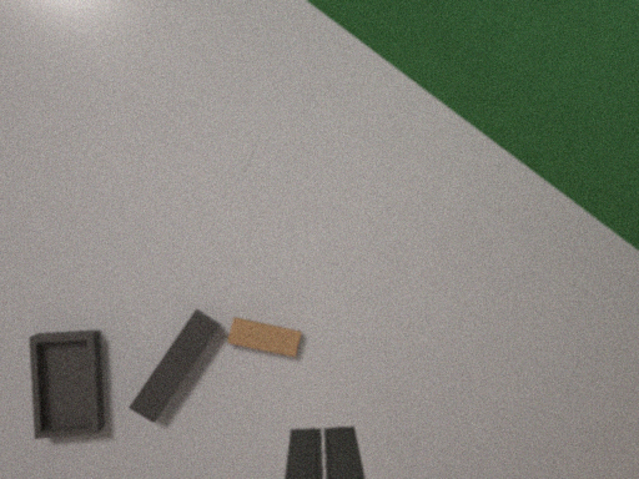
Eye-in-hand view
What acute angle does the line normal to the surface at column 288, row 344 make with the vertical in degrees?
0 deg
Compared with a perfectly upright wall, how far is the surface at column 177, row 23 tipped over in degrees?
90 deg
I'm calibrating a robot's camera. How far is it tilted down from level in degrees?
83 deg
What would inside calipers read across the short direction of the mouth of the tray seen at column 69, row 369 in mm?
38 millimeters
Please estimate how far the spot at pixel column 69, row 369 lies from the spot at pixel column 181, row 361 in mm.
89 millimeters
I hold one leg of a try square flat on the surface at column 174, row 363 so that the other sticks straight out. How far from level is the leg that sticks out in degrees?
90 deg
